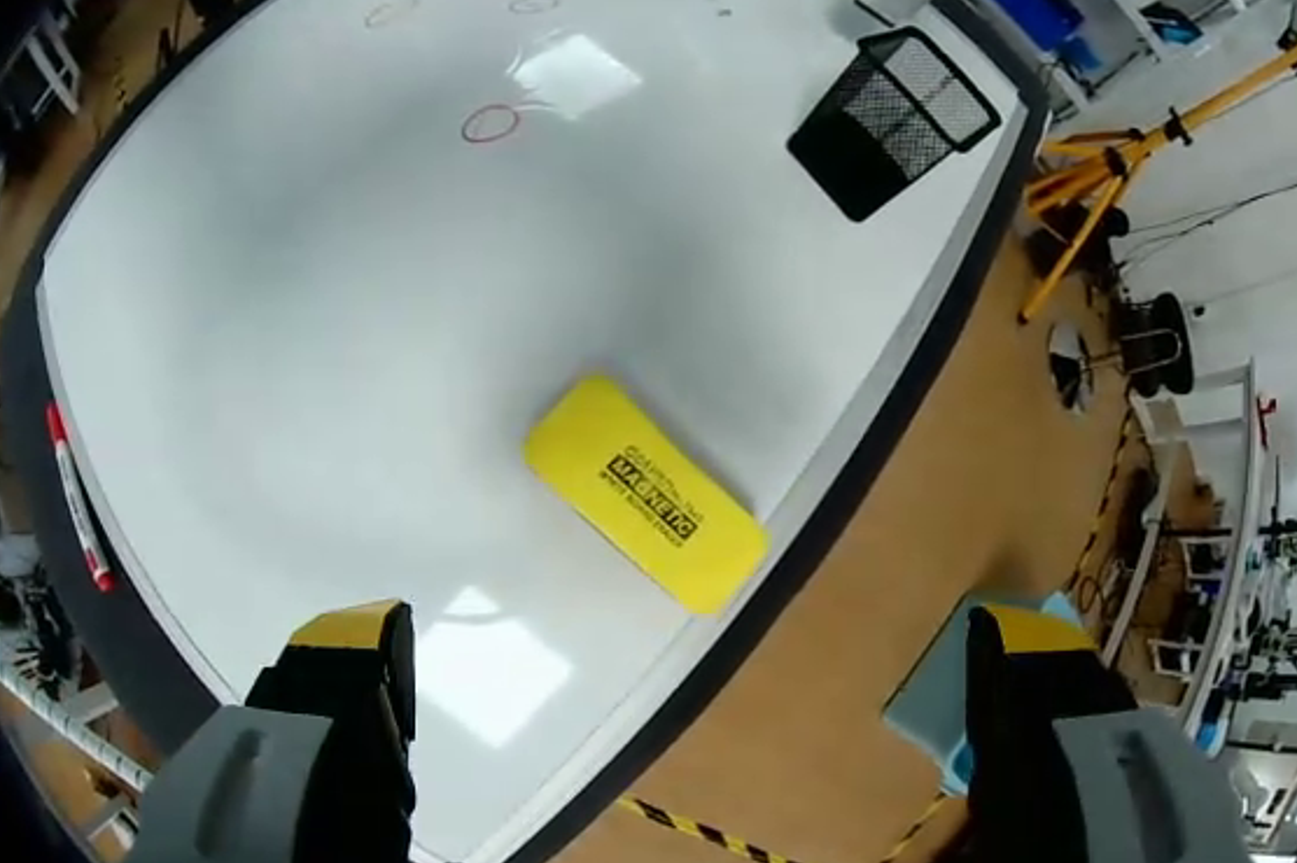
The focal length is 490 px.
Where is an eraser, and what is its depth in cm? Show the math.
Position in the image: (645, 495)
Edge pixels: (551, 406), (740, 586)
Apparent size = √((740 - 551)² + (586 - 406)²) = 261 px
Real size ≈ 11.0 cm
Distance = focal length × real size / apparent size = 490 × 11.0 / 261 = 20.7 cm
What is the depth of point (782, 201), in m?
0.272
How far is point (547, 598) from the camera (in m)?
0.203
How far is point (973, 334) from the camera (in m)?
1.363
